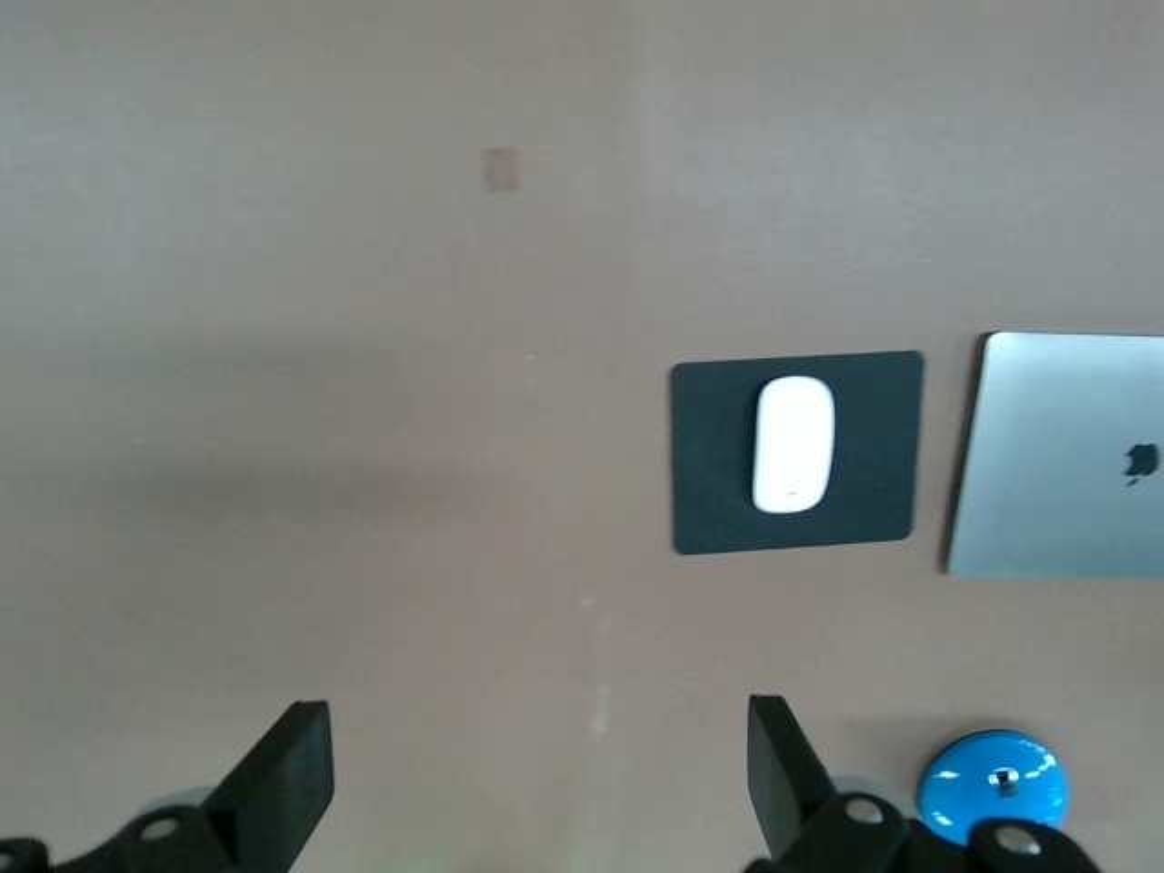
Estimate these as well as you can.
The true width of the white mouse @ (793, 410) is 0.06 metres.
